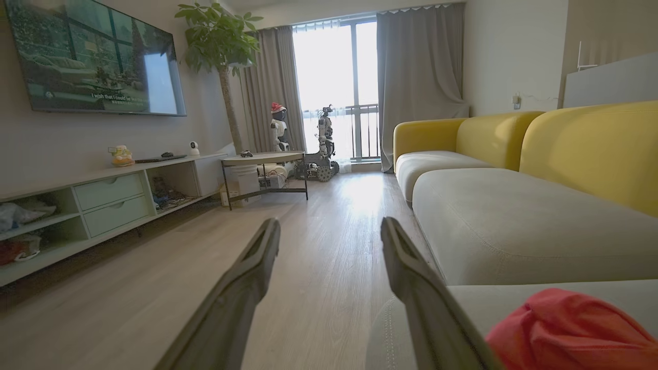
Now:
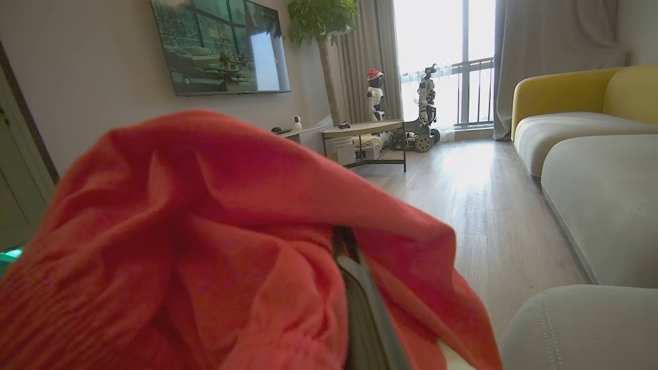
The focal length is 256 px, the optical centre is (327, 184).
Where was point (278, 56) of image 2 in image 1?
[173, 80]
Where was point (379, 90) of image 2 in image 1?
[283, 123]
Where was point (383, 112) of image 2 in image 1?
[287, 144]
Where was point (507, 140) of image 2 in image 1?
[391, 172]
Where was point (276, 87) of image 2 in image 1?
[172, 111]
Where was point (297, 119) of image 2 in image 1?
[194, 145]
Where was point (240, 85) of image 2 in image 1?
[123, 104]
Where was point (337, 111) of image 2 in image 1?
[240, 140]
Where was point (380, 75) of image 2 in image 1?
[282, 109]
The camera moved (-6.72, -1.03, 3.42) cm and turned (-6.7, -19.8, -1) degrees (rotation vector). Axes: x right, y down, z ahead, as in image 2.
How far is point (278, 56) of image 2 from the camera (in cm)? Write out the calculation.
Same point in image 1: (173, 80)
Lens distortion: small
Corrected for the turn = (173, 80) rotated by (6.7, 19.8, 1) degrees = (273, 58)
Parallax in x = 273 - 278 = -5 px, too small to triangulate
Estimated depth ≈ 256.3 cm
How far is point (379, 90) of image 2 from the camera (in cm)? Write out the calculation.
Same point in image 1: (283, 123)
Lens distortion: small
Corrected for the turn = (283, 123) rotated by (6.7, 19.8, 1) degrees = (374, 90)
Parallax in x = 374 - 379 = -5 px, too small to triangulate
Estimated depth ≈ 344.7 cm
